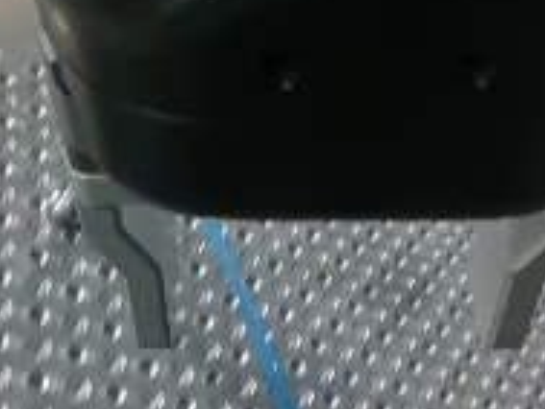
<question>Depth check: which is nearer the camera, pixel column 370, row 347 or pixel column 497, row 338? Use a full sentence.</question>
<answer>Of pixel column 370, row 347 and pixel column 497, row 338, the one in front from the camera's view is pixel column 497, row 338.</answer>
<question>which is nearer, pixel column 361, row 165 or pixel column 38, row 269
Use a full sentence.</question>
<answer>Depth-wise, of pixel column 361, row 165 and pixel column 38, row 269, the nearer is pixel column 361, row 165.</answer>
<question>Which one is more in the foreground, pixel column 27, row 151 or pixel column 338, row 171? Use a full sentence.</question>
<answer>Weighing pixel column 27, row 151 against pixel column 338, row 171 for camera distance, the nearer is pixel column 338, row 171.</answer>
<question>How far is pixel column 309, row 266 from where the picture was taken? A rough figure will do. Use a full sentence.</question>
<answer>The z-distance from the camera to pixel column 309, row 266 is 0.42 meters.</answer>
